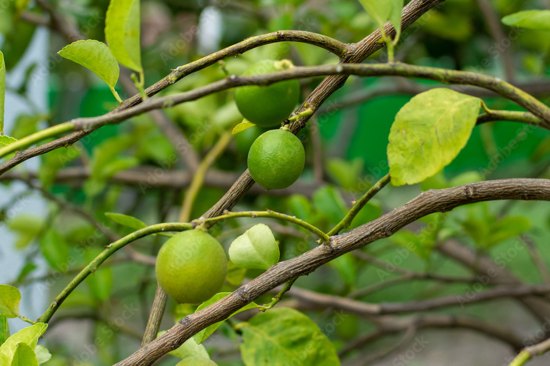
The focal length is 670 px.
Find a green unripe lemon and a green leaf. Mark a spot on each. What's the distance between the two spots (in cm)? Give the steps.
Green unripe lemon: pixel (191, 267), depth: about 40.3 cm
Green leaf: pixel (429, 133), depth: about 38.5 cm
Gap in the image plane: about 15.8 cm
Depth gap = 40.3 - 38.5 = 1.8 cm
Total distance = sqrt(gap in the image plane^2 + depth gap^2) = sqrt(15.8^2 + 1.8^2) = 15.9 cm
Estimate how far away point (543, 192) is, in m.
0.411
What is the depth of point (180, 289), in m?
0.409
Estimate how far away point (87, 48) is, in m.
0.426
